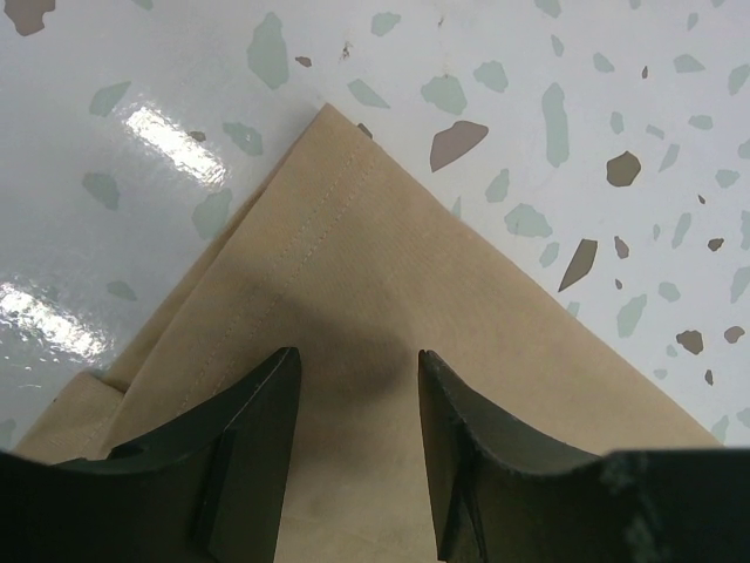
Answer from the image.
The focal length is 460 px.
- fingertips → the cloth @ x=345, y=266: 0.032m.
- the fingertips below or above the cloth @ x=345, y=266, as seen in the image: Below.
